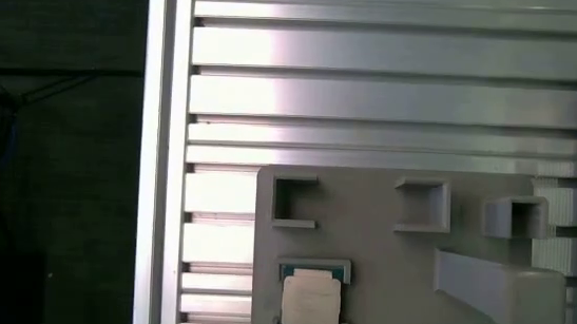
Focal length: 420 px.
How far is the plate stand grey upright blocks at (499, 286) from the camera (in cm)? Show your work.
Real span ≈ 2.8 cm
Endpoints: (493, 322), (504, 265)
Apparent span = √((504 − 493)² + (322 − 265)²) = 58 px
Distance from the camera = focal length × real span ÷ apparent span = 420 × 2.8 ÷ 58 = 20.3 cm
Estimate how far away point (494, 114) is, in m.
0.34
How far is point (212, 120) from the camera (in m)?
0.34
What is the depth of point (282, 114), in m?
0.34
